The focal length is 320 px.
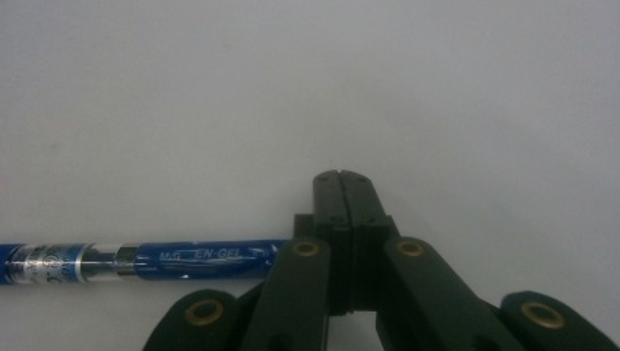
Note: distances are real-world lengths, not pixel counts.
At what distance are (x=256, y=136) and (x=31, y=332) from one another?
0.094 metres

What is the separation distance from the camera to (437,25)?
157 mm

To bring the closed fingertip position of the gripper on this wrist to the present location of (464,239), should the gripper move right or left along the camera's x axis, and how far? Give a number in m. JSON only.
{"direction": "right", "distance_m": 0.047}

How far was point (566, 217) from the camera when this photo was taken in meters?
0.120

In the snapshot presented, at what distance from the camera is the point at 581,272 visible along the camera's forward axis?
112 mm

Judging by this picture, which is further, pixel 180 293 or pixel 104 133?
pixel 104 133

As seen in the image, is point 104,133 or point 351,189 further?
point 104,133

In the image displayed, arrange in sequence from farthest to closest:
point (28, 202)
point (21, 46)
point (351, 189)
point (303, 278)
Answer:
point (21, 46) → point (28, 202) → point (351, 189) → point (303, 278)

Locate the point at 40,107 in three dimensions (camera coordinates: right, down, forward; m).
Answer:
(-0.107, -0.027, 0.125)

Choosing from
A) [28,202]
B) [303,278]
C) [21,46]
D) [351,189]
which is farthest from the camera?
[21,46]

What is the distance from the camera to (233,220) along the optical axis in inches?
4.41

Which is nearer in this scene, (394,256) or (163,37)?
(394,256)

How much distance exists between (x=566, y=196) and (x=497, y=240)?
0.037m

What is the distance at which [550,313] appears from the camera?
5.4 cm

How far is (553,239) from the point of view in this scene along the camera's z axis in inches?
4.58

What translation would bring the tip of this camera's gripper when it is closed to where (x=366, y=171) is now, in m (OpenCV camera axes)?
(0.013, -0.008, 0.010)

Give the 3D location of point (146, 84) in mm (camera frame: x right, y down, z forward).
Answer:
(-68, -38, 133)

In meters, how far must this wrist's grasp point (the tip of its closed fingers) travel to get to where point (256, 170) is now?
0.031

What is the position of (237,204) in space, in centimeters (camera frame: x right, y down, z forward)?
(-2.6, 1.0, 11.5)

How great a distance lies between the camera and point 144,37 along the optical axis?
14.3 centimetres

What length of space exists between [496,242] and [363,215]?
0.068 metres

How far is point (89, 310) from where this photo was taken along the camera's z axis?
98mm

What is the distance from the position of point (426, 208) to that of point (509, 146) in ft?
0.157

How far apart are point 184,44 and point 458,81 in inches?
4.90

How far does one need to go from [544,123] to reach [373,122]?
0.076 m

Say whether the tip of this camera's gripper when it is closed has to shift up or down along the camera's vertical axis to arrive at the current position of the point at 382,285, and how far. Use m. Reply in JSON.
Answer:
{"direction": "down", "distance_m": 0.018}

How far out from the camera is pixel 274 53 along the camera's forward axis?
14.3 centimetres
